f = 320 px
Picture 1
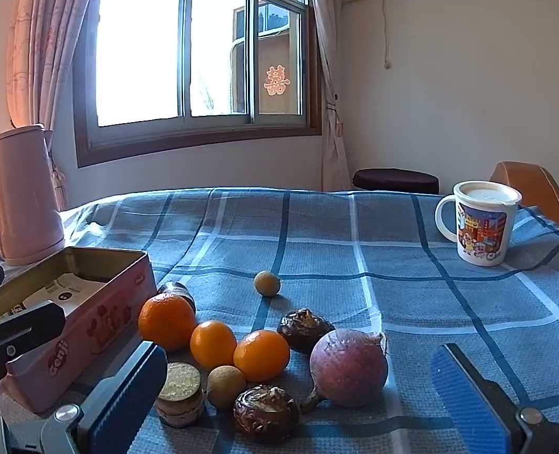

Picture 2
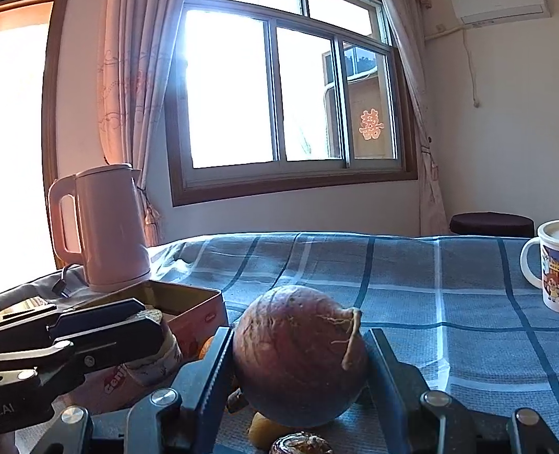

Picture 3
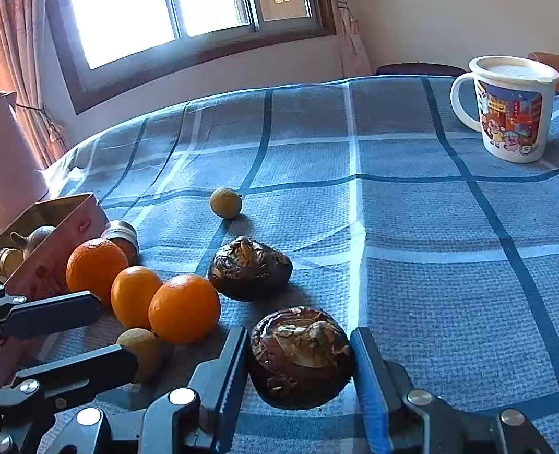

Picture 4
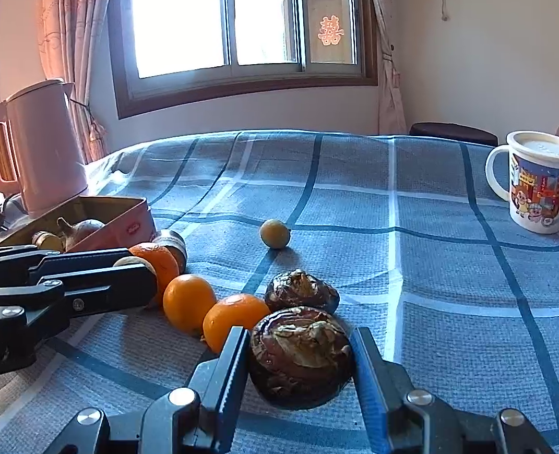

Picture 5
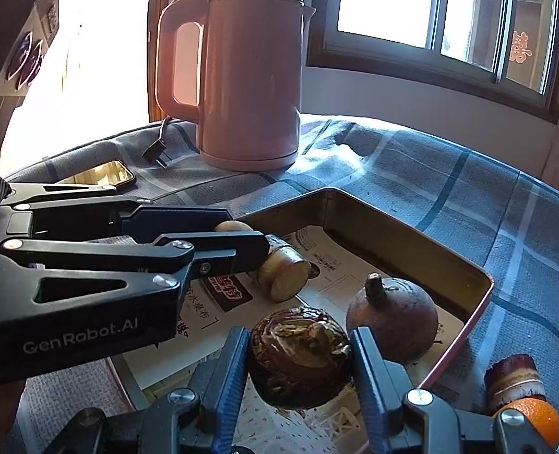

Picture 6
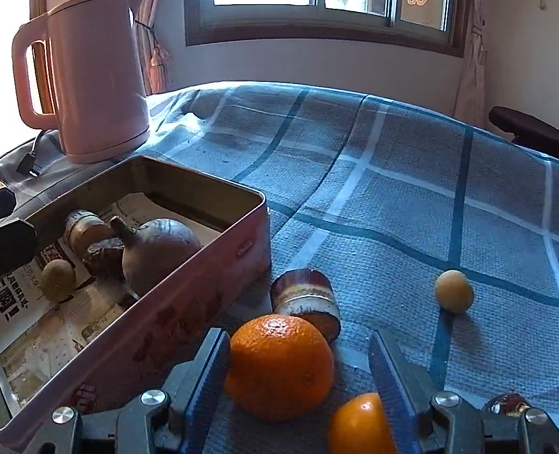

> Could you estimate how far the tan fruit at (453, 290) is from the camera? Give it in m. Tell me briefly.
Around 0.170 metres.
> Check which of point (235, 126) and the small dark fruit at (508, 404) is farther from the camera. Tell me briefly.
Point (235, 126) is further.
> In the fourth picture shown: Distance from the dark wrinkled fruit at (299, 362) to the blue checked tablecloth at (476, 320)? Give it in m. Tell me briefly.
Estimated: 0.148 metres.
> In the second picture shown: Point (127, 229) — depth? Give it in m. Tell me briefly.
Somewhere near 0.554 metres.
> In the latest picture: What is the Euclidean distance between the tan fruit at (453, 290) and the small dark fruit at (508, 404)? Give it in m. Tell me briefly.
Roughly 0.080 metres.
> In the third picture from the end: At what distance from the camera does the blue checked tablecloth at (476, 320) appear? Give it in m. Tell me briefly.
0.177 metres, roughly.
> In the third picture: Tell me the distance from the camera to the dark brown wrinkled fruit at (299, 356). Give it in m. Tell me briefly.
Roughly 0.100 metres from the viewpoint.
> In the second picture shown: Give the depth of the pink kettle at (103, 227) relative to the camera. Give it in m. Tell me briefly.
0.529 metres from the camera.
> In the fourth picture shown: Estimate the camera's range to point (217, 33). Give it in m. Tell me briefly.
Close to 1.401 metres.
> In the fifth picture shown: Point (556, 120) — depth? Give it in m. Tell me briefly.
About 1.493 metres.
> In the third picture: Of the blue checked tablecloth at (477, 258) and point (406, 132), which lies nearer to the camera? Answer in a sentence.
It looks like the blue checked tablecloth at (477, 258) is nearer.
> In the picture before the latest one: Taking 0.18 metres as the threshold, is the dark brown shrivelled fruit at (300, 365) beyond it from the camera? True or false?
false
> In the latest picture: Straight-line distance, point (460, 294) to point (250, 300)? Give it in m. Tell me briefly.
Close to 0.128 metres.
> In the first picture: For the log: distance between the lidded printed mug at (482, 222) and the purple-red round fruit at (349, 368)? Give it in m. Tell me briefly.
It's about 0.295 metres.
